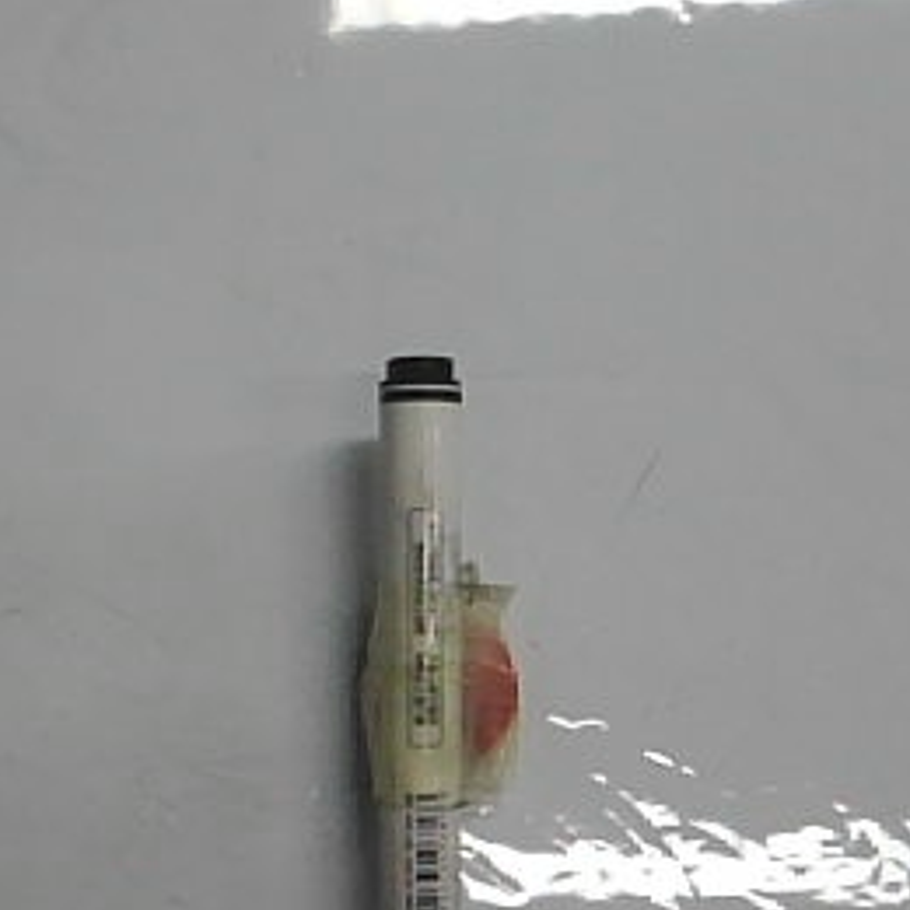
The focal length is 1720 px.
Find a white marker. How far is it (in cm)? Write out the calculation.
Location: (414, 663)
Endpoints: (369, 729), (463, 729)
Apparent size = 463 − 369 = 94 px
Physical size ≈ 1.7 cm
Depth = focal length × physical size ÷ apparent size = 1720 × 1.7 ÷ 94 = 31.1 cm
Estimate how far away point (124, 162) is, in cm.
34.8
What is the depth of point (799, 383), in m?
0.345
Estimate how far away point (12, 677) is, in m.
0.339
